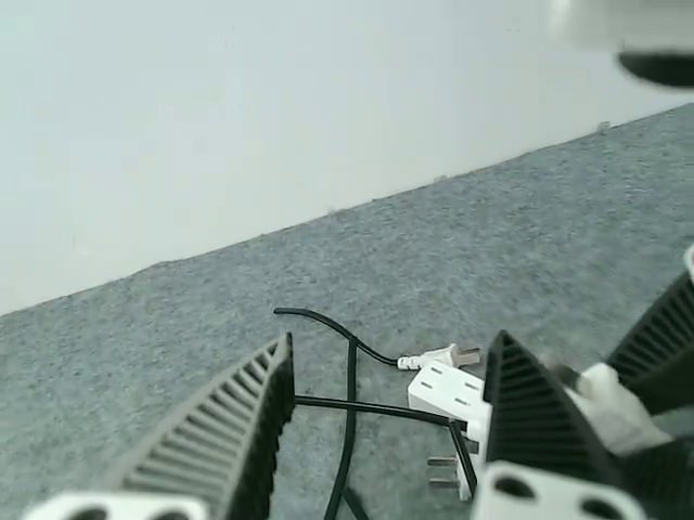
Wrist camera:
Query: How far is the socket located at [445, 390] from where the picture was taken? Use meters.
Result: about 0.283m
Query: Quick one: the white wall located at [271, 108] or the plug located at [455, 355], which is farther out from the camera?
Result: the white wall
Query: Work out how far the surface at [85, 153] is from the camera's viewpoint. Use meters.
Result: about 0.412m
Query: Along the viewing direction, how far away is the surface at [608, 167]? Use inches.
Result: about 18.3in
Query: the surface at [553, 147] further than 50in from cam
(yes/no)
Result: no
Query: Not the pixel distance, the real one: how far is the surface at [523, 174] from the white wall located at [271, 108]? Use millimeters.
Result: about 255mm
